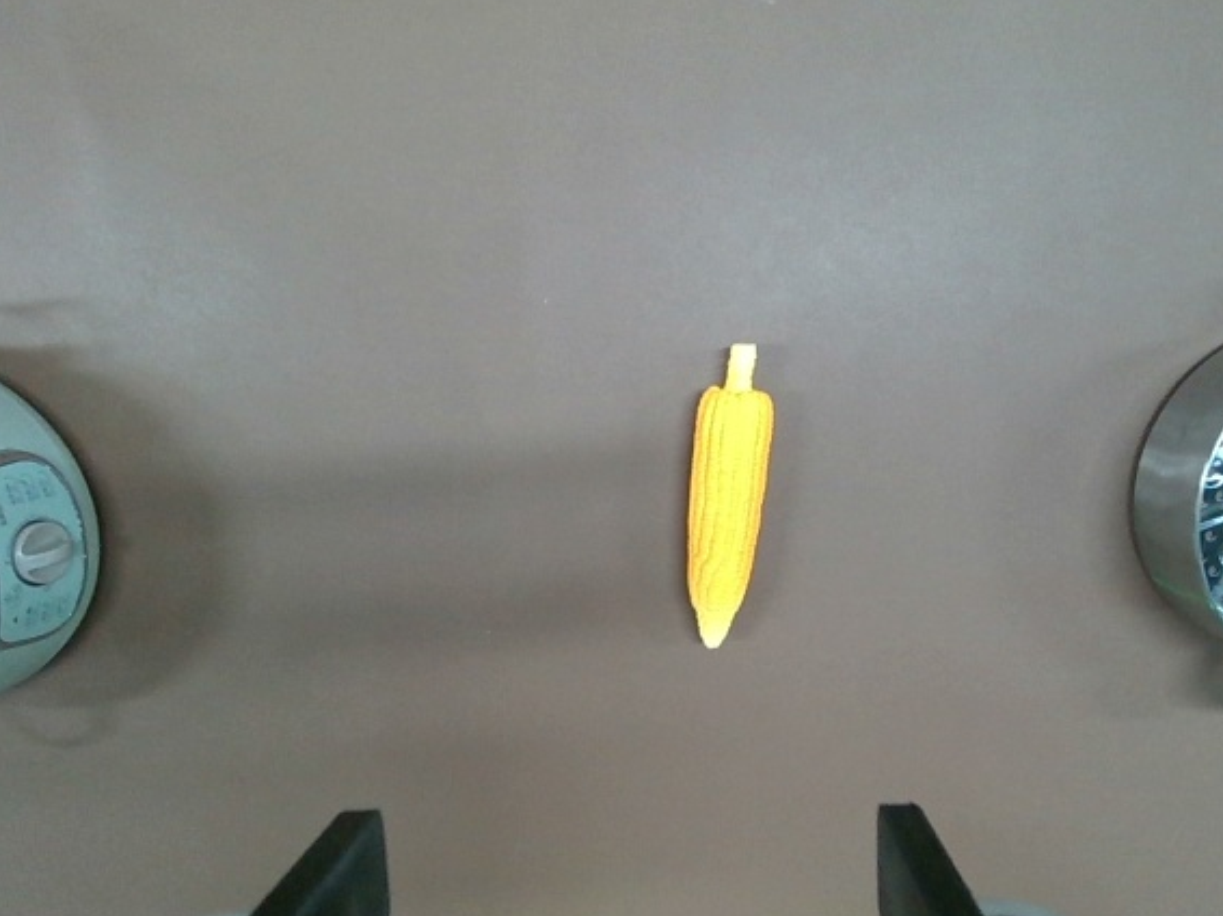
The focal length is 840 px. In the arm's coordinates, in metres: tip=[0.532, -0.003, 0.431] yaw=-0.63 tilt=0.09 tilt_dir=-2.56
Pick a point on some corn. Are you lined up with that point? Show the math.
Corn: pixel (729, 495)
Going straight down, the gripper lands at: (686, 480)
Error right in the picture ≈ 0.028 m
Error up in the picture ≈ -0.008 m
Picture right, in the arm's axes = (cos(yaw), sin(yaw)) = (cos(-0.63), sin(-0.63)) = (0.808, -0.589)
Picture up, in the arm's axes = (-sin(yaw), cos(yaw)) = (0.589, 0.808)
Move = error right × picture right + error up × picture up = 0.028 × (0.808, -0.589) + (-0.008) × (0.589, 0.808) = (0.018, -0.023) m
New position = tip + move = (0.532, -0.003) + (0.018, -0.023) = (0.550, -0.026) m
Distance to move = √(0.018² + (-0.023)²) = 0.029 m
Lined up (within 0.02 m)? 0.029 ≥ 0.02, so no
